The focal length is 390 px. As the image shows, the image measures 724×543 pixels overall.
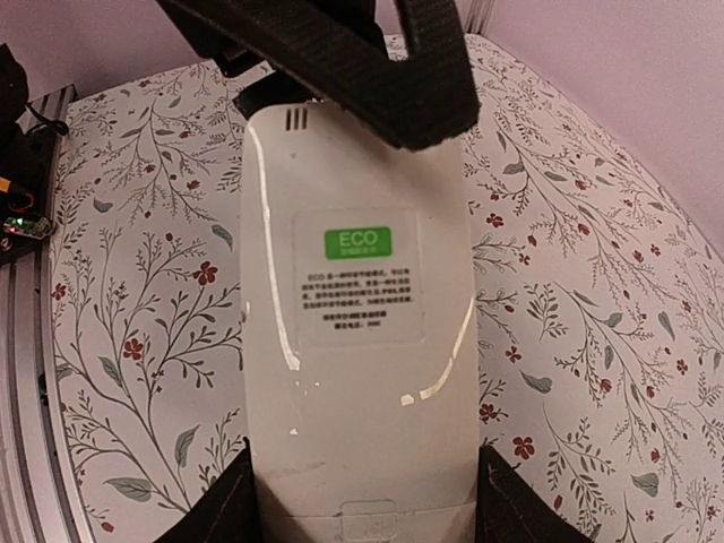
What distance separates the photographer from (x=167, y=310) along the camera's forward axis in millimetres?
248

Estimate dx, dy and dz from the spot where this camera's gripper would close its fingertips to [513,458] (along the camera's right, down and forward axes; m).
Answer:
(0.096, 0.071, 0.125)

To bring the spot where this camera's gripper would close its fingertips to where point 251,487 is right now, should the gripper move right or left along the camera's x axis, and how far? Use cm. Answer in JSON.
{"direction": "left", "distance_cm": 2.8}

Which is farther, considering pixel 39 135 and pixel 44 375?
pixel 39 135

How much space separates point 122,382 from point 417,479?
21.9 centimetres

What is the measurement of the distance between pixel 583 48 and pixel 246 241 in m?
0.66

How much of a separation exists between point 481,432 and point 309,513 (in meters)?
0.18

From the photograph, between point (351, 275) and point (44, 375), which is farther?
point (44, 375)

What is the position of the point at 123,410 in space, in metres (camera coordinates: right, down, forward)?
(-0.154, 0.090, 0.205)

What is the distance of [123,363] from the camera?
221 mm

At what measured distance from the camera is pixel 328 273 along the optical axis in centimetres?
8.5

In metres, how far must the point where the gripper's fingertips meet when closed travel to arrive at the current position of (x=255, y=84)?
0.14

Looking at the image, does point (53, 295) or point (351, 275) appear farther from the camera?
point (53, 295)

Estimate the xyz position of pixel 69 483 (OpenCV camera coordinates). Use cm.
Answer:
(-18.7, 13.6, 16.9)

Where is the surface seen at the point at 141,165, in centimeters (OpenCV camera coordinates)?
(-21.5, -10.1, 32.4)

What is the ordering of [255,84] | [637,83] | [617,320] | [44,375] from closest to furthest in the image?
[255,84] → [44,375] → [617,320] → [637,83]

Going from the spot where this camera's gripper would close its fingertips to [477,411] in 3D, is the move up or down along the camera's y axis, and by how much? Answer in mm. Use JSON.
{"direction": "up", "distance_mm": 20}

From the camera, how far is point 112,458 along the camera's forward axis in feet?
0.61

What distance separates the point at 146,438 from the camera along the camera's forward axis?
19.8 cm

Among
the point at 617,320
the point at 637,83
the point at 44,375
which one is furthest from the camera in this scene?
the point at 637,83

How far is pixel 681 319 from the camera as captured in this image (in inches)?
11.87

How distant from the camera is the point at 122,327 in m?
0.23

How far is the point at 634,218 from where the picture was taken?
0.37 meters

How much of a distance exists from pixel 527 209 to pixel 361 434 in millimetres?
327

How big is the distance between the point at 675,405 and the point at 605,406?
0.09 m

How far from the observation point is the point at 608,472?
0.706 feet

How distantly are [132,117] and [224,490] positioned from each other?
438mm
